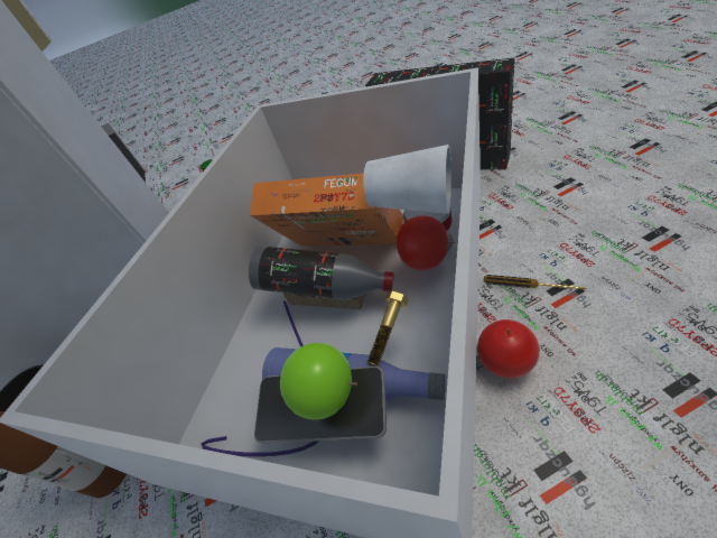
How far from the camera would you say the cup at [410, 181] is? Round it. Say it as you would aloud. Seventeen inches.
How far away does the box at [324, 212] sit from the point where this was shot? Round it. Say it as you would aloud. Twenty-one inches.
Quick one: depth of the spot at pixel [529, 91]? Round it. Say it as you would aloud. Thirty-six inches.
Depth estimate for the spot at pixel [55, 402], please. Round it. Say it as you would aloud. Fifteen inches.
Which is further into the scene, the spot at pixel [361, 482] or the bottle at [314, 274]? The bottle at [314, 274].
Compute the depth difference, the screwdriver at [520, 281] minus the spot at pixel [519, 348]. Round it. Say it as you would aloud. Five inches.
